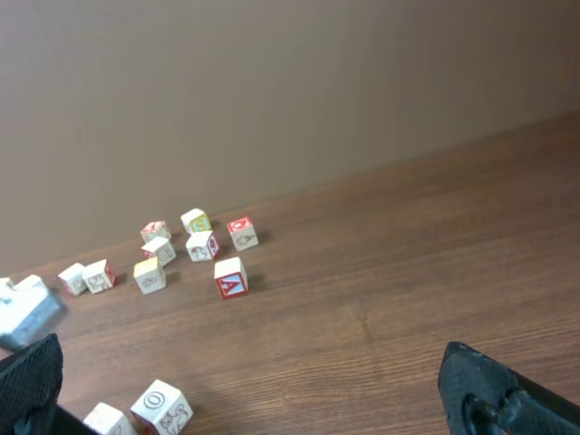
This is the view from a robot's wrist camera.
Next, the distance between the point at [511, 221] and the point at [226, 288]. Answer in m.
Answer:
0.306 metres
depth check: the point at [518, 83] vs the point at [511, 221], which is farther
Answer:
the point at [518, 83]
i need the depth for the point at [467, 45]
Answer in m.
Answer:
0.566 metres
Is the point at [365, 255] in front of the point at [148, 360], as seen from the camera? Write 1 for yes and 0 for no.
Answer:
0
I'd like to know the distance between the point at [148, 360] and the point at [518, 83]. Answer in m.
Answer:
0.618 metres
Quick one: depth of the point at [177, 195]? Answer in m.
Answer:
0.615 metres
